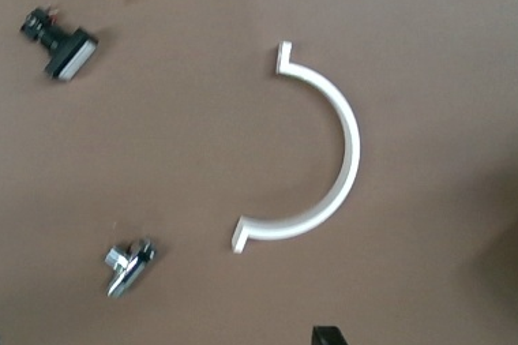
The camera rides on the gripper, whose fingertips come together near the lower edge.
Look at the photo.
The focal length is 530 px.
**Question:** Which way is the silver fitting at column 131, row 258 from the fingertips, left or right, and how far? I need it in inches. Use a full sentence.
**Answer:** Relative to the jaws, the side-to-side position of the silver fitting at column 131, row 258 is 1.9 inches left.

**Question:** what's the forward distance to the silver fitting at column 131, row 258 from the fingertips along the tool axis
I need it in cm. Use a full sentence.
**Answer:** The along-axis distance from the fingertips to the silver fitting at column 131, row 258 works out to 32.7 centimeters.

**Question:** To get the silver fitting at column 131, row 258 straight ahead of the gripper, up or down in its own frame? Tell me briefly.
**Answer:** Go down.

